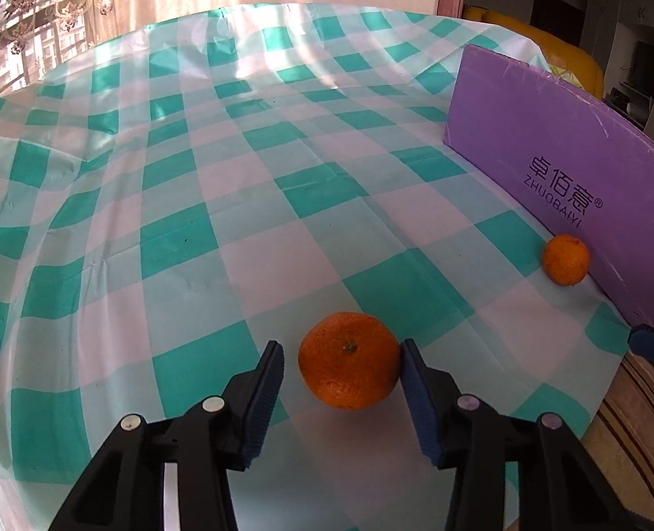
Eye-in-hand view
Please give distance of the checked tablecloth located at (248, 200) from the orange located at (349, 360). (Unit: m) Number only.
0.151

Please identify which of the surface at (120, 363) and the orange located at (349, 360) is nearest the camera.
orange located at (349, 360)

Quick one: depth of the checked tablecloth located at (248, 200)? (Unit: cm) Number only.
20.8

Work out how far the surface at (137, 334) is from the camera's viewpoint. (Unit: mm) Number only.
136

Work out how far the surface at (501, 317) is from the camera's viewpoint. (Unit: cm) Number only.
14.4

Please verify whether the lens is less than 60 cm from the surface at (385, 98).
yes

